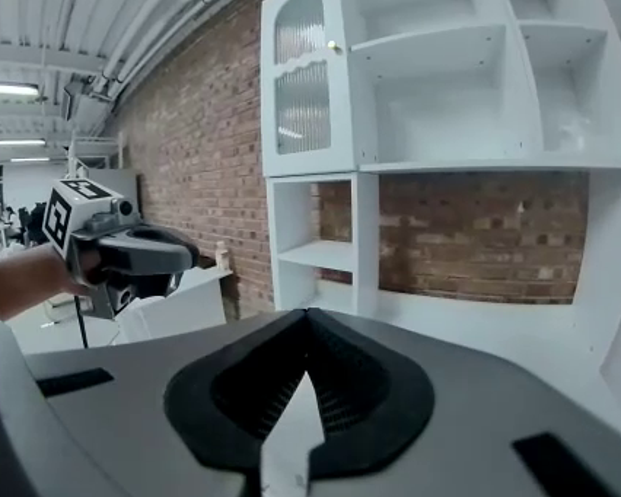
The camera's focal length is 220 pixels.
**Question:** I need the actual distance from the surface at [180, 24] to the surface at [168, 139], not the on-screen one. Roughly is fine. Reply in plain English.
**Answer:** Roughly 37 inches in a straight line.

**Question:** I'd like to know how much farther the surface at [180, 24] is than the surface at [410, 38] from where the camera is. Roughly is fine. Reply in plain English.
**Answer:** It's 23 inches farther away.

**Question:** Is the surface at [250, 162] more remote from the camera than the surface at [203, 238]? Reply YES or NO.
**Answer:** NO

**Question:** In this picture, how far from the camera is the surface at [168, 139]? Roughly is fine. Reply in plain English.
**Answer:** 58 inches.

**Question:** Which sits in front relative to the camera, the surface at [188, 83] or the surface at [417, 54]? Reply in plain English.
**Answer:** That would be the surface at [417, 54].

